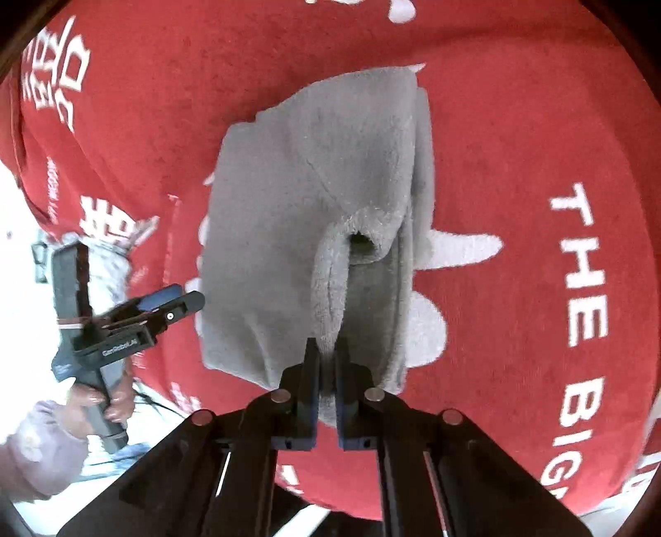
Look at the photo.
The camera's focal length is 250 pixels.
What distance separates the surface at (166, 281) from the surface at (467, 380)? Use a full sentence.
distance from the surface at (166, 281) to the surface at (467, 380) is roughly 63.1 cm
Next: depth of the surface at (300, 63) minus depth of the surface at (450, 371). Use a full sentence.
Depth-wise, the surface at (300, 63) exceeds the surface at (450, 371) by 7.1 cm.
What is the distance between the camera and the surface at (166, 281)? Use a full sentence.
Measured from the camera, the surface at (166, 281) is 54.5 cm away.
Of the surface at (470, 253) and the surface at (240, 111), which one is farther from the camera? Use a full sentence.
Of the surface at (240, 111) and the surface at (470, 253), the more distant from the viewpoint is the surface at (240, 111).
